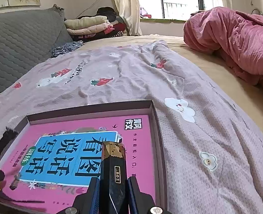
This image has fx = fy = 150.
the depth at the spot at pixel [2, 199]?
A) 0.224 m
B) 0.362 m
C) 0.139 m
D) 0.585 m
C
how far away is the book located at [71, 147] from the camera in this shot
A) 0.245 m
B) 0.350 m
A
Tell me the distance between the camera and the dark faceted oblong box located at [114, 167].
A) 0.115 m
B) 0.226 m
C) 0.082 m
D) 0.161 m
A
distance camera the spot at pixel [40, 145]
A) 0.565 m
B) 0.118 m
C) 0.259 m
C
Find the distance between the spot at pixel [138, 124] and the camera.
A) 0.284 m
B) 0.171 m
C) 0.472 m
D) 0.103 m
A
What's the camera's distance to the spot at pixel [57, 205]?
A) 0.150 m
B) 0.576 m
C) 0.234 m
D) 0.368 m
A
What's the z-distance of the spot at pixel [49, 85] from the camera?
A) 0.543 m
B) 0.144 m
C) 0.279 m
A
